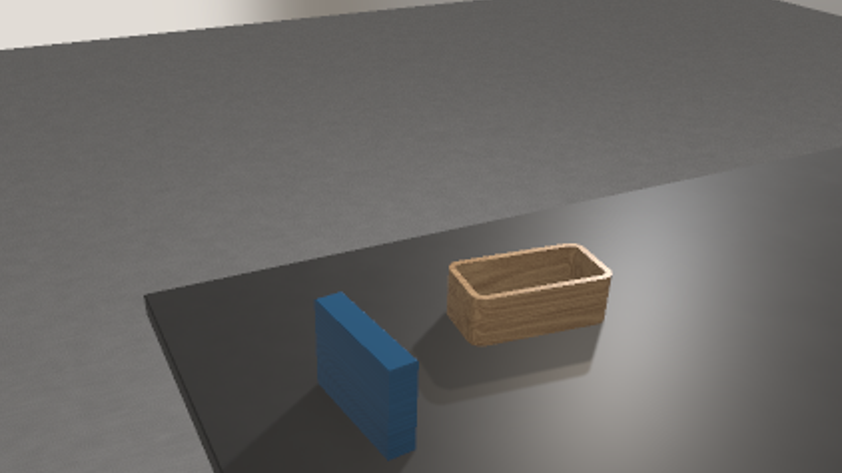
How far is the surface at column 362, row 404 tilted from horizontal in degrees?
90
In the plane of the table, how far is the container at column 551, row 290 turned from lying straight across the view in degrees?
21
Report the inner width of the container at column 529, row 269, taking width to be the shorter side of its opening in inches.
2.7
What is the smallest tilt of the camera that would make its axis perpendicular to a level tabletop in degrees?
63
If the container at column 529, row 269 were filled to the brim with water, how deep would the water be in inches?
2.0
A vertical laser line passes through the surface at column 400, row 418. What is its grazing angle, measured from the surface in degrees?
0
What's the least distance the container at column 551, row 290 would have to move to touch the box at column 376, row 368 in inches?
5.5
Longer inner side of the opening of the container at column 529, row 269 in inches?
5.9
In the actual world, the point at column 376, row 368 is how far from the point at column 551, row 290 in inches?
10.2
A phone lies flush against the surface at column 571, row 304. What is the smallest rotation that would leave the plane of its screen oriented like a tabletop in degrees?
90
